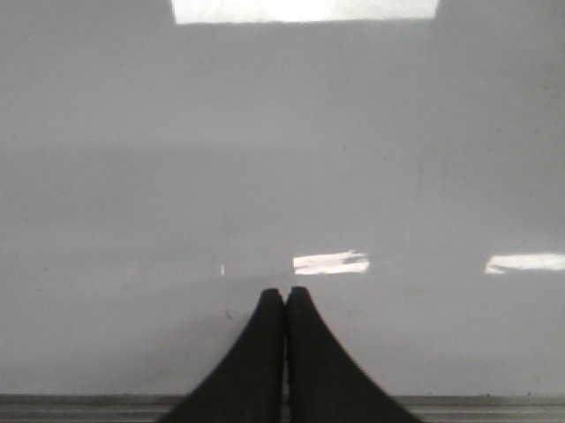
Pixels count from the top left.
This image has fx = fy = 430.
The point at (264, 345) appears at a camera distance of 8.4cm.
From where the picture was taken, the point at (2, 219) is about 14.6cm away.
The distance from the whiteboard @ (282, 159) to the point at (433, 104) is 5.7cm.
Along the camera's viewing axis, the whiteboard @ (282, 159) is 15.1cm out.
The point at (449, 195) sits 15.3cm from the camera.
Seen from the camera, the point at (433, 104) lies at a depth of 15.5cm.
